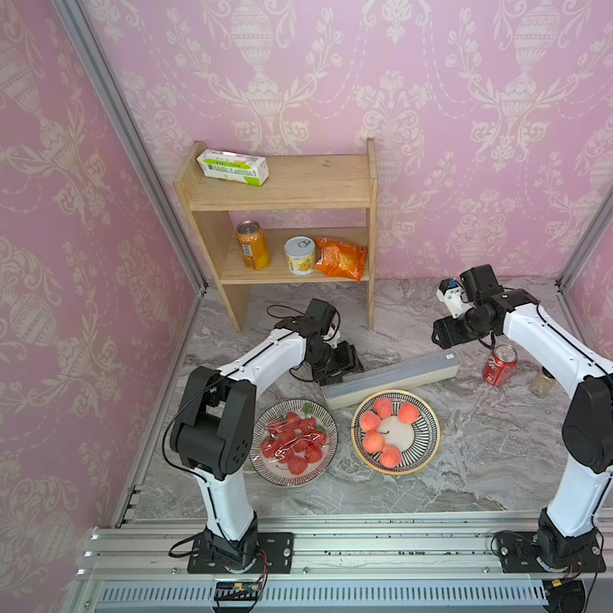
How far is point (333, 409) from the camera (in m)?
0.941
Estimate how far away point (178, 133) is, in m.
0.895
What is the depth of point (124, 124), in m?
0.853
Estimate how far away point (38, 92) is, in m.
0.648
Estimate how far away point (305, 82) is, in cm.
81.3
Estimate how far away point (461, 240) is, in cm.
113.9
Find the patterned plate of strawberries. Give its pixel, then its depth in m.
(300, 443), 0.852 m
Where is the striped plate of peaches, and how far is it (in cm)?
(396, 432), 90.6 cm
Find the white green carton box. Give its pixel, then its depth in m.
(254, 169), 0.790 m
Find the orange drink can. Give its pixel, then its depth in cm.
(253, 241), 88.6 cm
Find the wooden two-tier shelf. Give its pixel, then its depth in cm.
(332, 182), 83.4 cm
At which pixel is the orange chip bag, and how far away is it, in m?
(336, 260), 0.922 m
